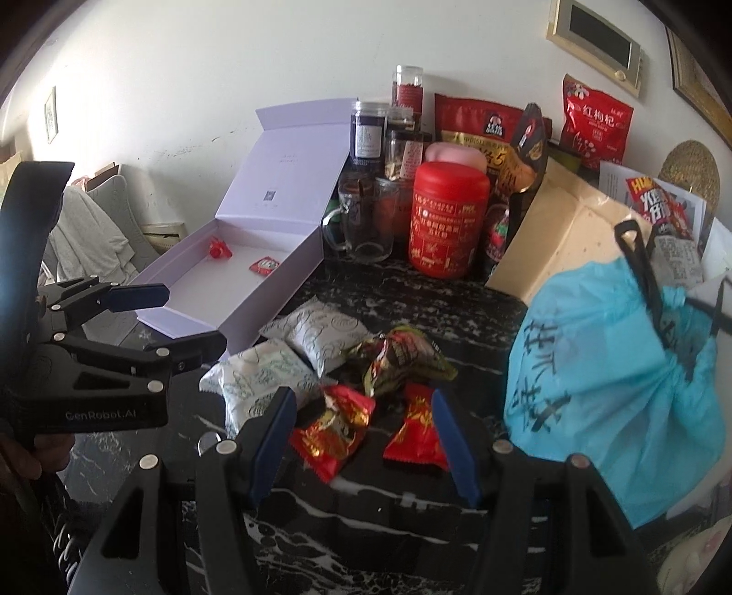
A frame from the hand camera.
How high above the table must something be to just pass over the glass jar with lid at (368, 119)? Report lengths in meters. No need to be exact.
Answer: 0.23
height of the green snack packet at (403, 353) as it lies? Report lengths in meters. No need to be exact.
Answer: 0.05
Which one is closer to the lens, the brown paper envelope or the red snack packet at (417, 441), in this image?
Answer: red snack packet
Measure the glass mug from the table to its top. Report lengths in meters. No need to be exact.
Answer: 0.11
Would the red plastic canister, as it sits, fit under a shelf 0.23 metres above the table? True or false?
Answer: True.
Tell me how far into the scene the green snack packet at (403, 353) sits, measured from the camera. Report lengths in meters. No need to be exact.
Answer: 0.23
